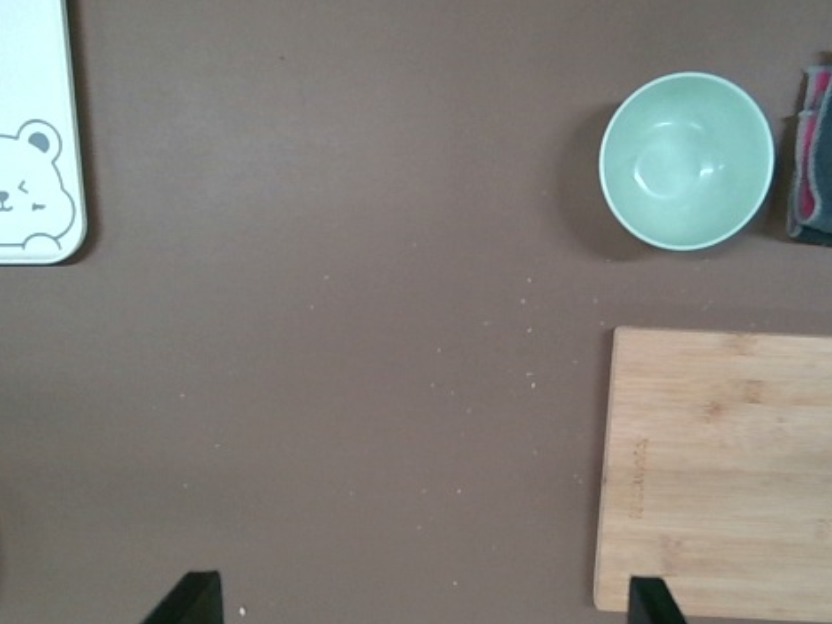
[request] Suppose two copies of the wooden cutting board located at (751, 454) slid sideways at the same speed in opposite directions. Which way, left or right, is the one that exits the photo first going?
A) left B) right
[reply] B)
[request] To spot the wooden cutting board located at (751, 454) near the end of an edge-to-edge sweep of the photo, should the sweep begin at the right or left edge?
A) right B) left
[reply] B)
